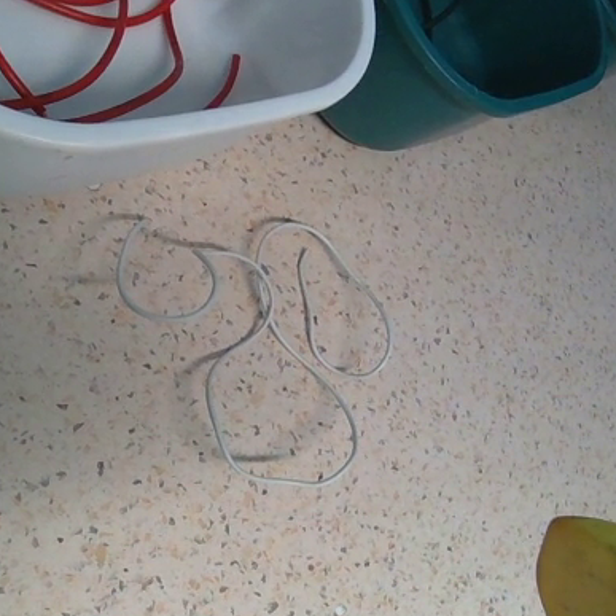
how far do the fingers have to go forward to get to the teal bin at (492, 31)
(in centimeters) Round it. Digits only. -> 30
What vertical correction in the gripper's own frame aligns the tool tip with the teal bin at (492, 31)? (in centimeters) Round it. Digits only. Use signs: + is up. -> 6
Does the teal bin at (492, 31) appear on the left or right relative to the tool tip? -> right
